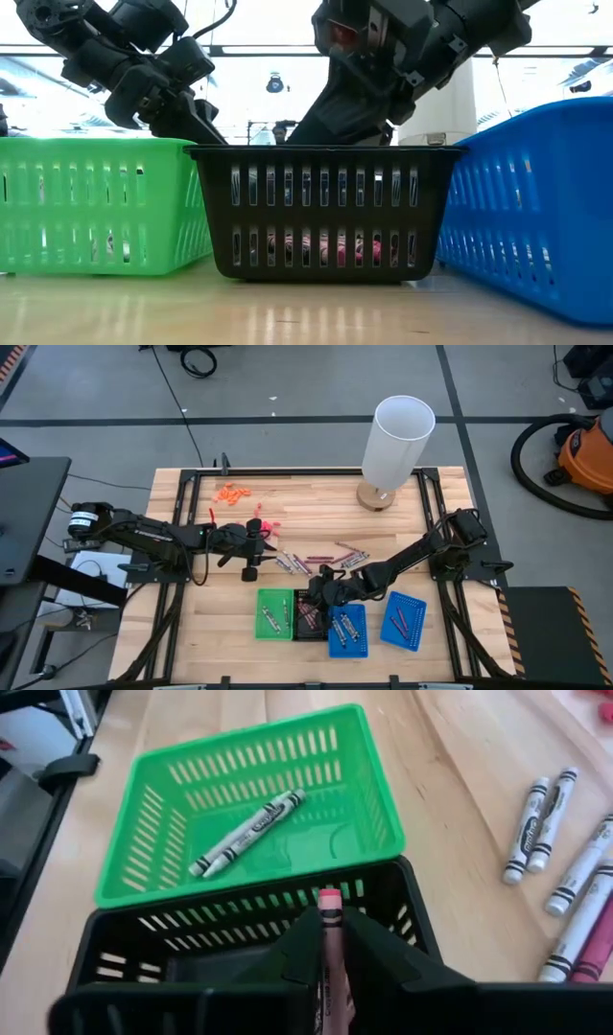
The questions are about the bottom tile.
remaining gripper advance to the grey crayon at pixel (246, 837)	11 cm
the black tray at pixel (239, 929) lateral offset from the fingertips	5 cm to the left
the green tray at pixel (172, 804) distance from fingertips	17 cm
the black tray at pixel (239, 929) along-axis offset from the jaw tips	5 cm
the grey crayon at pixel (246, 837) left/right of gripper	left
